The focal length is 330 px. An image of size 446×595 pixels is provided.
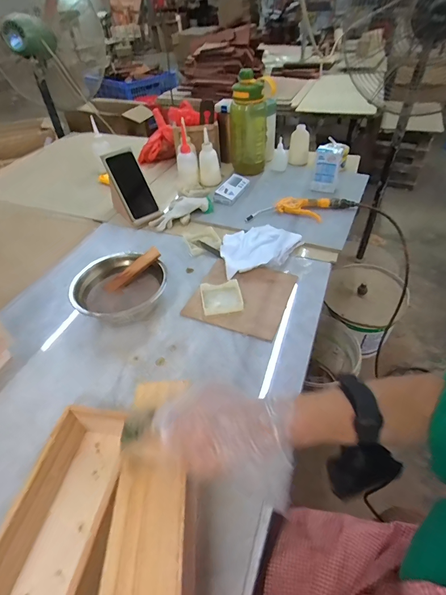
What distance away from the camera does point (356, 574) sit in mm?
369

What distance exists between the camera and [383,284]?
51.58 inches

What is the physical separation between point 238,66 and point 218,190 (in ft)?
4.193

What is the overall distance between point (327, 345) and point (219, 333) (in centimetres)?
79.2

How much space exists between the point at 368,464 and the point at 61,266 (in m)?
0.727

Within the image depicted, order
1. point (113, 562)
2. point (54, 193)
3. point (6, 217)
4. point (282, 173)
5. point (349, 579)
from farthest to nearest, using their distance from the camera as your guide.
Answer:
point (54, 193)
point (282, 173)
point (6, 217)
point (349, 579)
point (113, 562)

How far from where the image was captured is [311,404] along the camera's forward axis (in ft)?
1.022

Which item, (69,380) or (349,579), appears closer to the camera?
(349,579)

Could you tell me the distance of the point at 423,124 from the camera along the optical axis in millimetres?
2263

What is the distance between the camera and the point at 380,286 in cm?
130.1

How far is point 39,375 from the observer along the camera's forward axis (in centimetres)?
52.8

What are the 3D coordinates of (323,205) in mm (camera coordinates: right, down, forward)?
(268, -244, 864)

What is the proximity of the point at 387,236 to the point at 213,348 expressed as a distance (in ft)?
6.067

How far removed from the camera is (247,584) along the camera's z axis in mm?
334

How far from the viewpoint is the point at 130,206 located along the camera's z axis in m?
0.850

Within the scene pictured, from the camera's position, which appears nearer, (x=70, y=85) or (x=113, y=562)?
(x=113, y=562)

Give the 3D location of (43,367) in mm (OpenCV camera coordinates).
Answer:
(-294, 115, 535)

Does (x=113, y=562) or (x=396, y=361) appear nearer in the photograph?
(x=113, y=562)

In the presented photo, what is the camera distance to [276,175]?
1.070 m

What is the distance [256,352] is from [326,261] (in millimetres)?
305

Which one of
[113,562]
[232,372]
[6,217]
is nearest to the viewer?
[113,562]

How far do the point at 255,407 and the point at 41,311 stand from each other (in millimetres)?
548

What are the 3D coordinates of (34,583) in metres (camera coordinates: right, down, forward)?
(-0.195, 0.296, 0.337)
